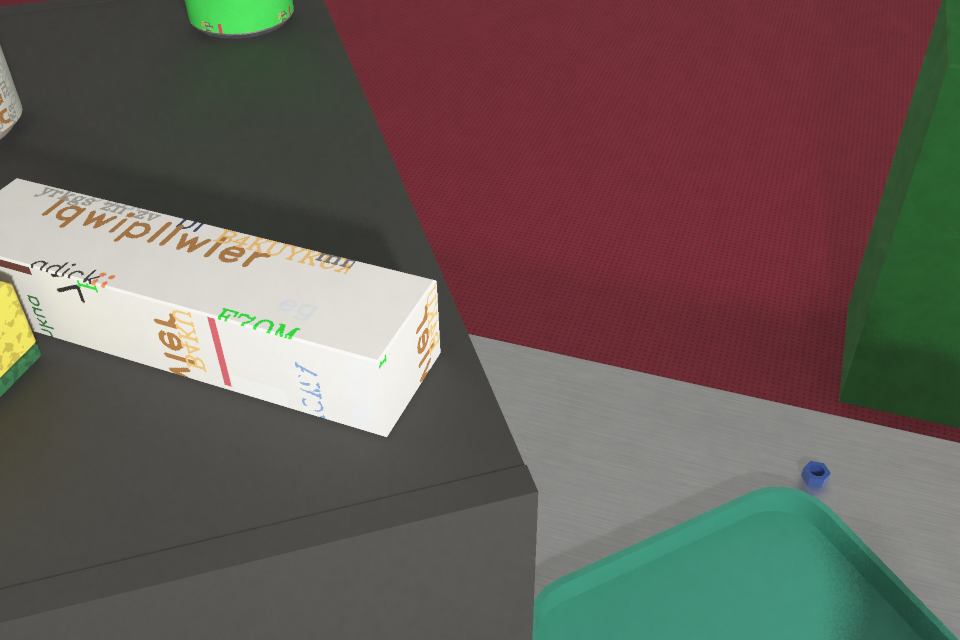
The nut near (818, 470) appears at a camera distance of eighty-two centimetres.
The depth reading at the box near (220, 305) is thirty-five centimetres.
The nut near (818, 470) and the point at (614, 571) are twenty-one centimetres apart.
